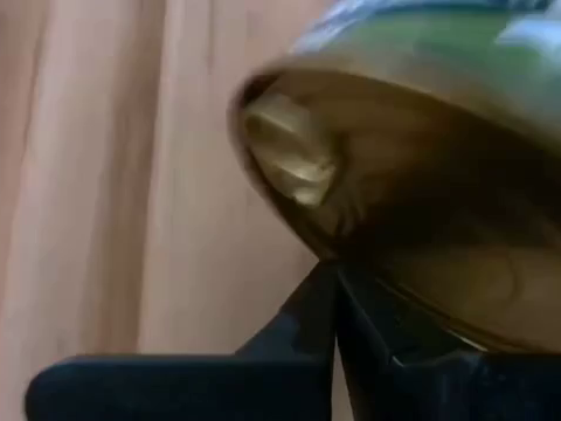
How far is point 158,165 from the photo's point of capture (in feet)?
0.42

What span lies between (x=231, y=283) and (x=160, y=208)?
0.03 metres

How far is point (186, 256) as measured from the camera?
121 millimetres

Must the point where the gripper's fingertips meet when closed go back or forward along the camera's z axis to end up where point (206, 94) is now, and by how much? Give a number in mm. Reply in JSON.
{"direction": "forward", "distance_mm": 27}

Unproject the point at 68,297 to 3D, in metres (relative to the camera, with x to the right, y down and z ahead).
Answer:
(-0.066, 0.027, 0.121)

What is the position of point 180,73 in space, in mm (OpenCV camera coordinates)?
(-36, -49, 138)

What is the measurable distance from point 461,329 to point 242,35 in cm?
12.1

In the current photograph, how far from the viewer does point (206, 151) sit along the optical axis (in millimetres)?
130

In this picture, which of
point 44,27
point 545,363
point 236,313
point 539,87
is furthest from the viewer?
point 44,27

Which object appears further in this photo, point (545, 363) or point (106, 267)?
point (106, 267)

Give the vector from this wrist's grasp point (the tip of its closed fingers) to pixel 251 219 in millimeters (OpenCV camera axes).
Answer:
(-26, -17, 13)

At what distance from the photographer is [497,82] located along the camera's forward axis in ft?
0.21

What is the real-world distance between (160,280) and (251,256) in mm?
29

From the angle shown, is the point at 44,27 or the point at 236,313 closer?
the point at 236,313

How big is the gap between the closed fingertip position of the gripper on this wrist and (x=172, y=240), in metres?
0.05

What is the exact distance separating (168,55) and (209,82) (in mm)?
19

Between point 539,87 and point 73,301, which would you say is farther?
point 73,301

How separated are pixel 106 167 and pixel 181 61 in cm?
4.6

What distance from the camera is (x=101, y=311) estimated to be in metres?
0.12

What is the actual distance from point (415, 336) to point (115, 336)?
0.09 metres

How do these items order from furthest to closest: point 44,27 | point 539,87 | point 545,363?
point 44,27 > point 539,87 > point 545,363

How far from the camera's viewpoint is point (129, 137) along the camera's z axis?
5.23 inches

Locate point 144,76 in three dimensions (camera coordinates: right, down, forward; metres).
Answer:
(-0.049, -0.048, 0.138)

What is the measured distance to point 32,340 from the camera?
11.8cm

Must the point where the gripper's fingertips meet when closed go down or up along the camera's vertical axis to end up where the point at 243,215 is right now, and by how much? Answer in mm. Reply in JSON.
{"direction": "up", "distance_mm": 18}

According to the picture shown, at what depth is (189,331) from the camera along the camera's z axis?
0.12 metres

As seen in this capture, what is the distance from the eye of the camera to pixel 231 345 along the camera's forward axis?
0.374ft
